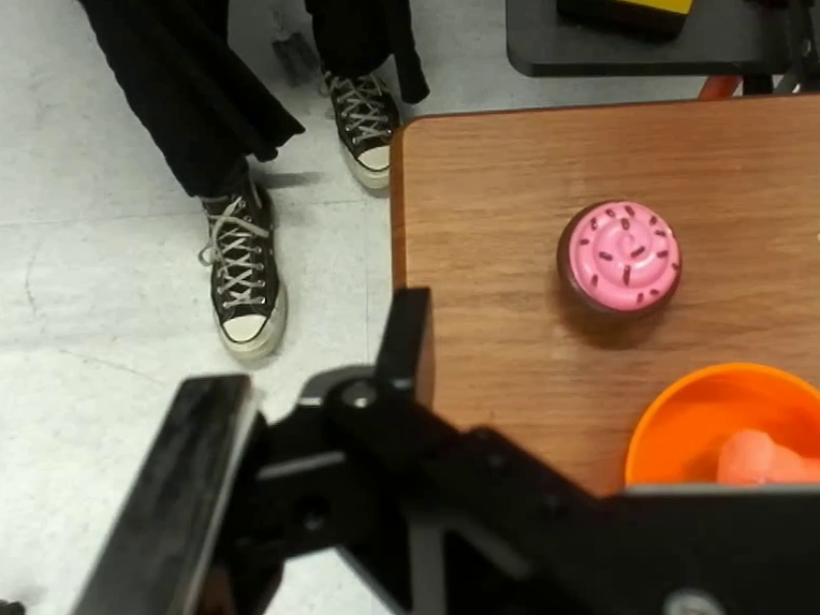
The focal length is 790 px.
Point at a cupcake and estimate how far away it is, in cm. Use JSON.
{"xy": [626, 260], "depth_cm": 30.0}
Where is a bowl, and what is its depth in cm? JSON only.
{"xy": [713, 406], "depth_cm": 32.4}
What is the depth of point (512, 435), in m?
0.32
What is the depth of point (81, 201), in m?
1.16
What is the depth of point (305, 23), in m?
1.21
